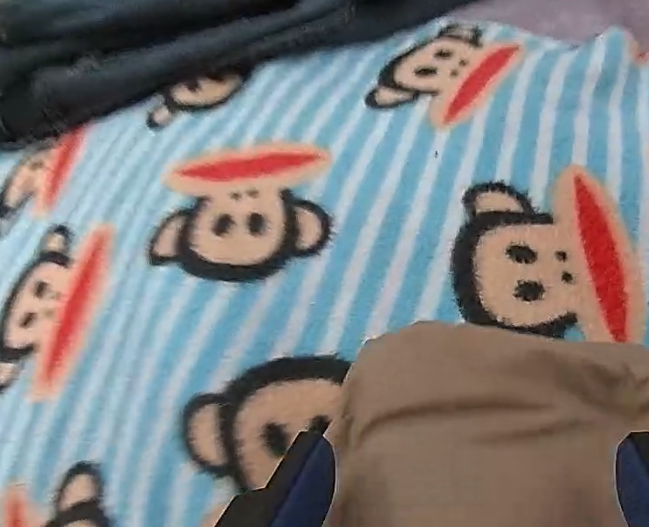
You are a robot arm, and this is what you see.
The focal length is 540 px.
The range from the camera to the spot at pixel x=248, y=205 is 229 millimetres.
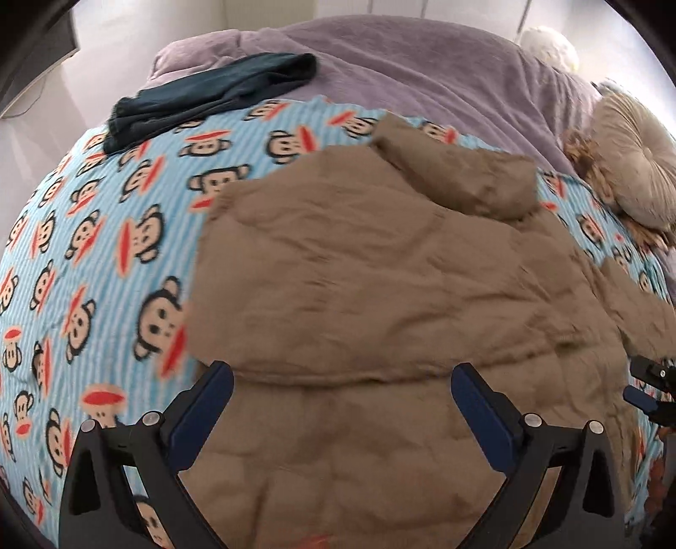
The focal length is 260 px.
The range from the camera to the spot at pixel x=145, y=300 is 193 millimetres.
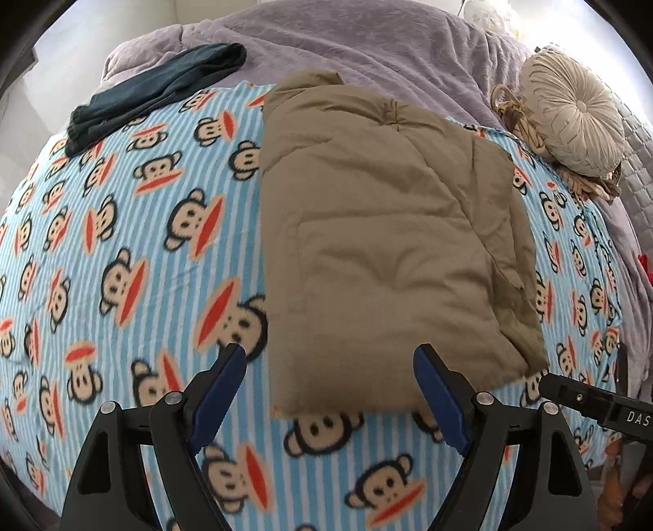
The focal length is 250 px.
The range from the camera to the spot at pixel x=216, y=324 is 220 millimetres.
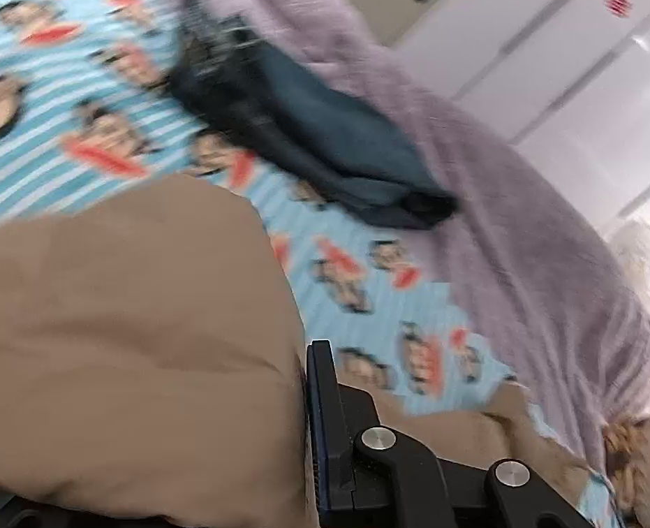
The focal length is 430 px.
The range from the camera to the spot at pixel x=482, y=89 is 1918 millimetres.
